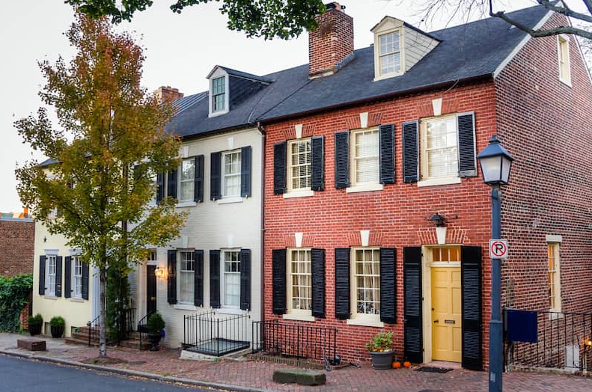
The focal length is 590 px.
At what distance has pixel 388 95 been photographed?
13.7 metres

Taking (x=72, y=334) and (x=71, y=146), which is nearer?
(x=71, y=146)

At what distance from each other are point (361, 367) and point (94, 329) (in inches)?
436

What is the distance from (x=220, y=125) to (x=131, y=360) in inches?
284

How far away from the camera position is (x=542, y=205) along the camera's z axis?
13.7 meters

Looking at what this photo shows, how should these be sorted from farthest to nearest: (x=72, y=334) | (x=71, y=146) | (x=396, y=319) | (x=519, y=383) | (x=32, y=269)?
(x=32, y=269) > (x=72, y=334) > (x=71, y=146) > (x=396, y=319) > (x=519, y=383)

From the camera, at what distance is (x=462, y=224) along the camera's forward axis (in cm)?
1243

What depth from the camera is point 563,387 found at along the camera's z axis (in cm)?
1030

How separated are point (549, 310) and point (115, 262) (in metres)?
11.5

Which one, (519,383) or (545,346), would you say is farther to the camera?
(545,346)

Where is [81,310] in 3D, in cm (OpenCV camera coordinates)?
(-810, 430, 2244)

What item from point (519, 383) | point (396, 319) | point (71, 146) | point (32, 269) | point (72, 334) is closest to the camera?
point (519, 383)

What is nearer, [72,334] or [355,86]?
[355,86]

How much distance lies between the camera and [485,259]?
1195 cm

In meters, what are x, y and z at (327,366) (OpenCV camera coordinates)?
(0.70, 3.83, 13.33)

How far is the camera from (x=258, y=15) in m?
11.9

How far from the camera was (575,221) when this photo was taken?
1535 centimetres

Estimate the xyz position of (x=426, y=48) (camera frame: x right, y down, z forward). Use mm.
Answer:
(3401, -3839, 15439)

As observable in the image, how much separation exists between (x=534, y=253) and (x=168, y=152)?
10.00 meters

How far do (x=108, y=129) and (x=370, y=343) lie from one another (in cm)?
897

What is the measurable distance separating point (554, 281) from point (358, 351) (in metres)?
5.03

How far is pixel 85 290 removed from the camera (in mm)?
22077

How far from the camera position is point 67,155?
15.5 metres
